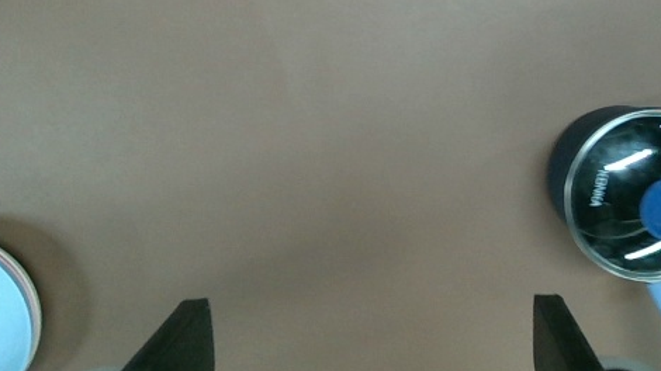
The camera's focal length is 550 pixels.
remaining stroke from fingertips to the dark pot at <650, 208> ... 312 millimetres
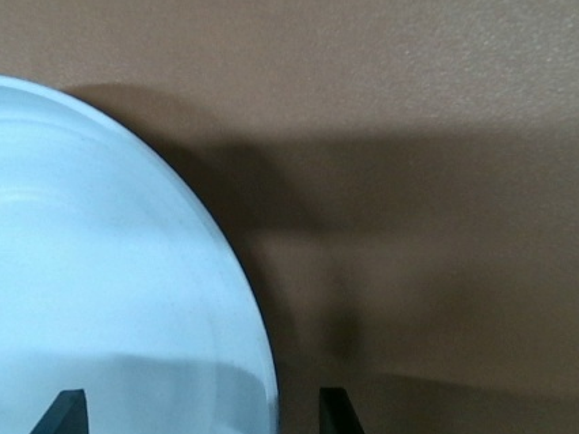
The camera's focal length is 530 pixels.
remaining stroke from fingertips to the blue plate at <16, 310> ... 42 millimetres
